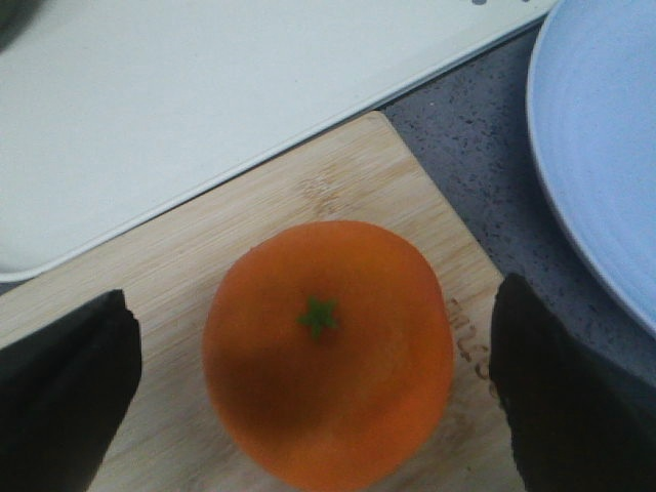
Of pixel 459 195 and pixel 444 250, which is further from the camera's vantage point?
pixel 459 195

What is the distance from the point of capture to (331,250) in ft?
0.46

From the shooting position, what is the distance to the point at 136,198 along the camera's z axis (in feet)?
0.71

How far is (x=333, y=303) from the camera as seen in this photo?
13.1 cm

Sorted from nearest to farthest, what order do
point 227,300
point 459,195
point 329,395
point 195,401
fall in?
point 329,395, point 227,300, point 195,401, point 459,195

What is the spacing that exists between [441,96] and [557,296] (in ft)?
0.34

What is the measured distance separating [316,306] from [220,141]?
4.86 inches

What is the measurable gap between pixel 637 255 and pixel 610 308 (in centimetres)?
2.4

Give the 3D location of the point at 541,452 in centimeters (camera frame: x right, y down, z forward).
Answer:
(3.6, 3.8, 8.5)

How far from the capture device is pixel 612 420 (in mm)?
70

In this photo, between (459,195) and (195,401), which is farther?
(459,195)

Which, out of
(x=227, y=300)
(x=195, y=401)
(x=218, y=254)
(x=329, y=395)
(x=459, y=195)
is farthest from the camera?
(x=459, y=195)

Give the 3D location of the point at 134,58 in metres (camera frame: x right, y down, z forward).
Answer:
(-0.095, -0.081, 0.249)

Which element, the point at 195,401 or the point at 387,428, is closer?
the point at 387,428

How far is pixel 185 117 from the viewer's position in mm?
234

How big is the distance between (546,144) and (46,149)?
221 mm

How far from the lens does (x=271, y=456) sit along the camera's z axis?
127 millimetres

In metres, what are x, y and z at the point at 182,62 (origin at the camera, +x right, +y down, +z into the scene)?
(-0.071, -0.079, 0.247)

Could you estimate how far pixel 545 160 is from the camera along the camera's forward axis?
21.1 centimetres

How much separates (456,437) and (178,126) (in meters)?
0.17

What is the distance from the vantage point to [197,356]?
18.1 centimetres

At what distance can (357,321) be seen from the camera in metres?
0.13

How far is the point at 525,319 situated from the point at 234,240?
128 mm
